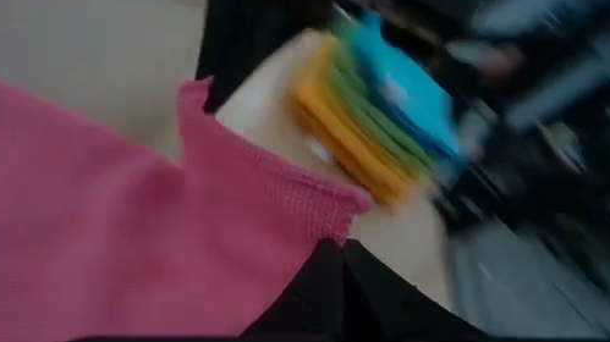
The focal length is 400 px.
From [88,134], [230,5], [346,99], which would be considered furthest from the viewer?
[346,99]

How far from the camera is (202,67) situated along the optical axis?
0.178 meters

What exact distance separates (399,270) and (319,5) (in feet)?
0.876

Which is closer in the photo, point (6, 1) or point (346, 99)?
point (6, 1)

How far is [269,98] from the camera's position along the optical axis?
1.247 feet

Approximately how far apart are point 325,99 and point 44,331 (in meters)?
0.291

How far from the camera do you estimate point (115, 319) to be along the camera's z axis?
0.552 feet

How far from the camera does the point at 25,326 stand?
145 mm

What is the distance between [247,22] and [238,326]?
0.150 metres

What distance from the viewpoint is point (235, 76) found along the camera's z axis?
0.607 feet

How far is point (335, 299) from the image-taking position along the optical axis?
0.069 m

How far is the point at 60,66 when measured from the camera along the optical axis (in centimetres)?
22.7

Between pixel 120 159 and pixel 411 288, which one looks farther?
pixel 120 159

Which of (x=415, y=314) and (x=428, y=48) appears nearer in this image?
(x=415, y=314)

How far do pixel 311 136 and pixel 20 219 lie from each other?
10.40 inches

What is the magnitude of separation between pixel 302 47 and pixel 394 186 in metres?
0.227

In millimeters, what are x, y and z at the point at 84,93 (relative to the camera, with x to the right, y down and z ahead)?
(-127, -44, 229)

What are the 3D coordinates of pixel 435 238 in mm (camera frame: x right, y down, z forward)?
(159, 83, 478)

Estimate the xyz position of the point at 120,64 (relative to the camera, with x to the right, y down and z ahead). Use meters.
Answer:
(-0.121, -0.070, 0.262)

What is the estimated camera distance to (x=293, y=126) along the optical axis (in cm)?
38.4

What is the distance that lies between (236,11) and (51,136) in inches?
4.40

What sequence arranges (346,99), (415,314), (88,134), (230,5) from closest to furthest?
(415,314)
(230,5)
(88,134)
(346,99)

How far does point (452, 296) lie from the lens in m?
0.424
